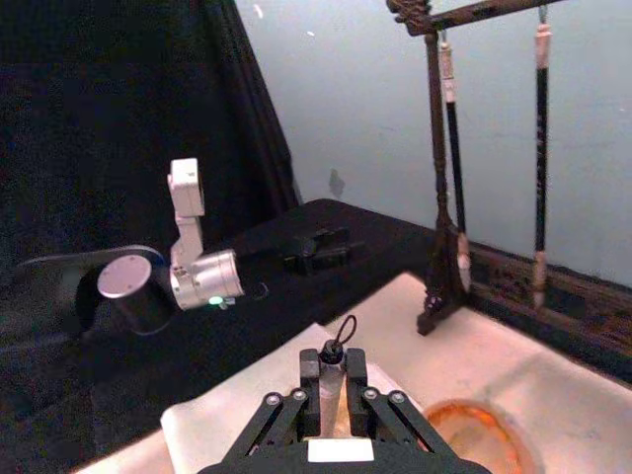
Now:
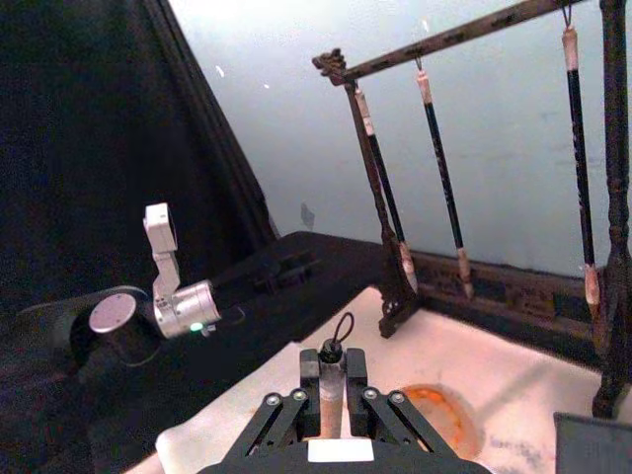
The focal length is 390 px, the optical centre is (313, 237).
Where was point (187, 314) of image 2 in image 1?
[207, 286]
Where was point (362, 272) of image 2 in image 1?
[401, 256]
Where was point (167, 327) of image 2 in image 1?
[183, 298]
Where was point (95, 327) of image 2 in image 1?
[104, 291]
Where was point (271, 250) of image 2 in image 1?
[293, 217]
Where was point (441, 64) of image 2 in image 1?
[538, 24]
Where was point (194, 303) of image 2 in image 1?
[215, 275]
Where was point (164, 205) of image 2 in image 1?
[193, 162]
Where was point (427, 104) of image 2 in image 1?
[541, 69]
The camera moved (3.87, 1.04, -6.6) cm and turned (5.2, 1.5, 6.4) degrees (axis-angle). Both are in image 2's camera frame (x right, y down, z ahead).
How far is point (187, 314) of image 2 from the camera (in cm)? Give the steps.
In image 1: (207, 286)
Lens distortion: small
With the camera's turn undone = (207, 286) rotated by (-5.2, -1.5, -6.4) degrees = (202, 335)
Parallax in y = 335 − 314 = 21 px
Pixels from centre = 335 − 237 = 98 px
Depth = (focal length × move down − pixels from centre × move ahead) ÷ parallax = (390 × 1.04 − 98 × (-6.6)) ÷ 21 = (405.6 − (-646.8)) ÷ 21 = 1052.4 ÷ 21 = 50.1 cm
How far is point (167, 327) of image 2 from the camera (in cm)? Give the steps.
In image 1: (183, 298)
Lens distortion: small
With the camera's turn undone = (183, 298) rotated by (-5.2, -1.5, -6.4) degrees = (179, 351)
Parallax in y = 351 − 327 = 24 px
Pixels from centre = 351 − 237 = 114 px
Depth = (focal length × move down − pixels from centre × move ahead) ÷ parallax = (390 × 1.04 − 114 × (-6.6)) ÷ 24 = (405.6 − (-752.4)) ÷ 24 = 1158 ÷ 24 = 48.2 cm
